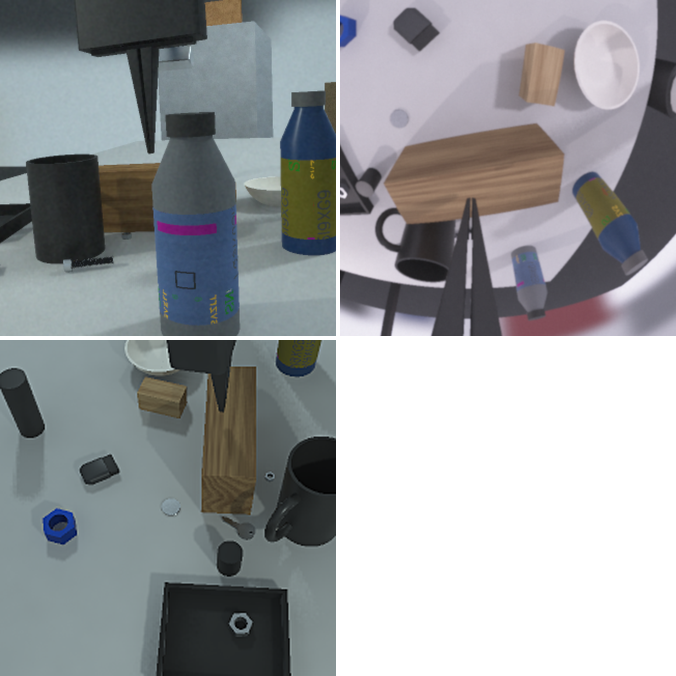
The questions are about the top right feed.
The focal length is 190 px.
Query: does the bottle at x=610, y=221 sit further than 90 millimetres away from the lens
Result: yes
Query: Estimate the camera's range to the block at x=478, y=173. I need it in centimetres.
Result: Somewhere near 14.2 centimetres.
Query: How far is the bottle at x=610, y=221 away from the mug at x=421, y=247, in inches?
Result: Roughly 8.3 inches.
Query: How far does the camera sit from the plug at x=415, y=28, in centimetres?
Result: Roughly 11.6 centimetres from the viewpoint.
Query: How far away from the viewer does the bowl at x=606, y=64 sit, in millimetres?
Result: Its depth is about 176 millimetres.
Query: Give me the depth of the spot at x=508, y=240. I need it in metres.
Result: Somewhere near 0.320 metres.
